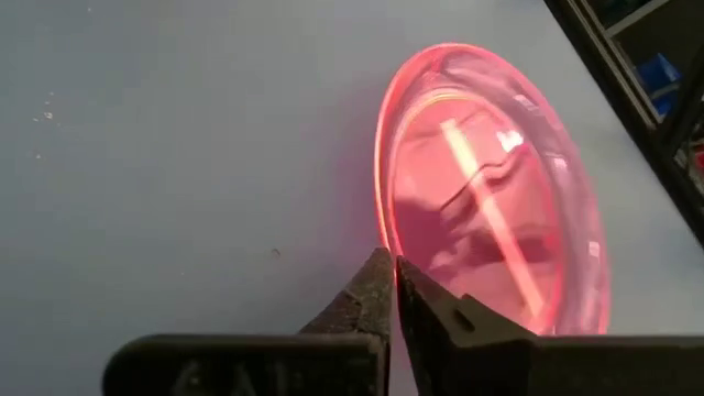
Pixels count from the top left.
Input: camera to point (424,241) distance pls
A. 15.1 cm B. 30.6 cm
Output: A
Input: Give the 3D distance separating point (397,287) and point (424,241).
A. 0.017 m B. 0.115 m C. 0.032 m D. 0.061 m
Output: D
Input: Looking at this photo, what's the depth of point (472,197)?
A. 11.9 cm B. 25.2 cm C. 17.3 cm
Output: C
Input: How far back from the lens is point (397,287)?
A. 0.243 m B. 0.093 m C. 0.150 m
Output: B
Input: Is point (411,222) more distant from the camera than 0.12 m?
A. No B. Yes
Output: B
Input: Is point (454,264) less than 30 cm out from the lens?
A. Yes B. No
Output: A
